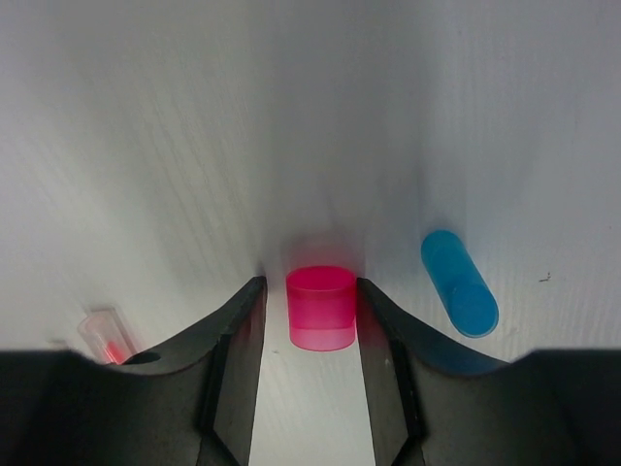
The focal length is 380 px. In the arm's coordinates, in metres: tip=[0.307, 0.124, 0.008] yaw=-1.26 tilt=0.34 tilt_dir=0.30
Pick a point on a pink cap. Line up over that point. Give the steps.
Pink cap: pixel (320, 310)
Spot straight below the gripper: (309, 286)
Offset right in the picture ≈ 0.004 m
Offset up in the picture ≈ -0.001 m
Picture right, in the arm's axes = (cos(yaw), sin(yaw)) = (cos(-1.26), sin(-1.26)) = (0.306, -0.952)
Picture up, in the arm's axes = (-sin(yaw), cos(yaw)) = (0.952, 0.306)
Move = offset right · picture right + offset up · picture up = 0.004 · (0.306, -0.952) + (-0.001) · (0.952, 0.306) = (0.000, -0.004) m
New position = tip + move = (0.307, 0.124) + (0.000, -0.004) = (0.307, 0.120) m
Distance to move = √(0.000² + (-0.004)²) = 0.004 m
Lined up before moving (within 0.02 m)? 0.004 < 0.02, so yes
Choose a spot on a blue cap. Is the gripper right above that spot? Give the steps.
Blue cap: pixel (459, 282)
Spot straight below the gripper: (309, 286)
Offset right in the picture ≈ 0.048 m
Offset up in the picture ≈ 0.018 m
Picture right, in the arm's axes = (cos(yaw), sin(yaw)) = (cos(-1.26), sin(-1.26)) = (0.306, -0.952)
Picture up, in the arm's axes = (-sin(yaw), cos(yaw)) = (0.952, 0.306)
Move = offset right · picture right + offset up · picture up = 0.048 · (0.306, -0.952) + 0.018 · (0.952, 0.306) = (0.032, -0.040) m
New position = tip + move = (0.307, 0.124) + (0.032, -0.040) = (0.339, 0.084) m
Distance to move = √(0.032² + (-0.040)²) = 0.051 m
Lined up (within 0.02 m)? 0.051 ≥ 0.02, so no
